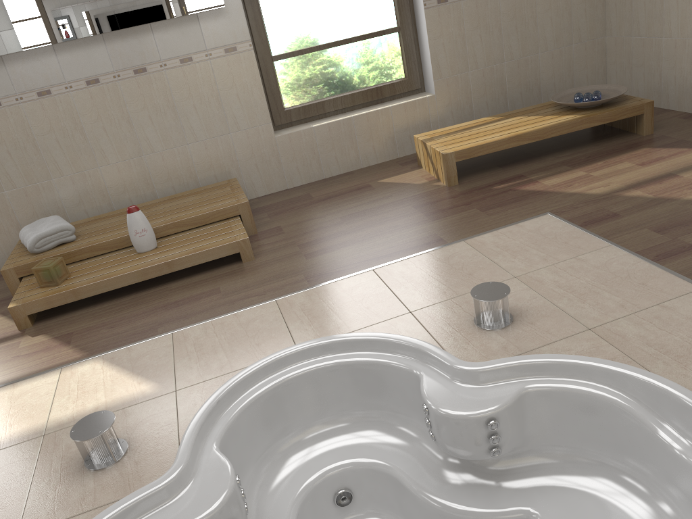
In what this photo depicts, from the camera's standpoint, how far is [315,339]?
244 cm

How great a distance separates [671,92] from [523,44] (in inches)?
44.1

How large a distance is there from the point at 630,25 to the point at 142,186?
378 cm

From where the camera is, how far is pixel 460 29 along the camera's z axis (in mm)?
4422

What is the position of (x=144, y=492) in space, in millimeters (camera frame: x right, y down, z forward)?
(-617, 715, 1840)

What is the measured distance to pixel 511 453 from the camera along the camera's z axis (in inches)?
84.1

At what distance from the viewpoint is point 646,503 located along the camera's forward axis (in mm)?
1907

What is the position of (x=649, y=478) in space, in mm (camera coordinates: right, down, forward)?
(971, 703, 1921)

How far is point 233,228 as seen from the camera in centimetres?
349

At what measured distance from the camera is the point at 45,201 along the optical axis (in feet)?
13.2

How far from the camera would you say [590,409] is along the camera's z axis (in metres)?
1.99

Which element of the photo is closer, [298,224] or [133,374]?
[133,374]

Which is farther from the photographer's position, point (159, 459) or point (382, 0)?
point (382, 0)

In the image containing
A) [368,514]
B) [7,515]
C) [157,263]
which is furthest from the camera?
[157,263]

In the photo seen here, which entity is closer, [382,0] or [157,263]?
[157,263]

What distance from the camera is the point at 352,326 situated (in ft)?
8.25

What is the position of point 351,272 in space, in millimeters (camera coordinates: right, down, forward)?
(29, 66, 2981)

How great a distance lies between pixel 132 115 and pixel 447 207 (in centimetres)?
217

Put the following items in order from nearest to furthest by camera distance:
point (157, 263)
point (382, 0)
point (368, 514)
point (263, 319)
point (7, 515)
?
point (7, 515), point (368, 514), point (263, 319), point (157, 263), point (382, 0)

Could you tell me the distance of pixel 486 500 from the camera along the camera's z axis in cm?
207

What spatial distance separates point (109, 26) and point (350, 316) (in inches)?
98.2

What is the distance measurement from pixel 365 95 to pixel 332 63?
344mm

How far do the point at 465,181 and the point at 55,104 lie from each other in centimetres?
267
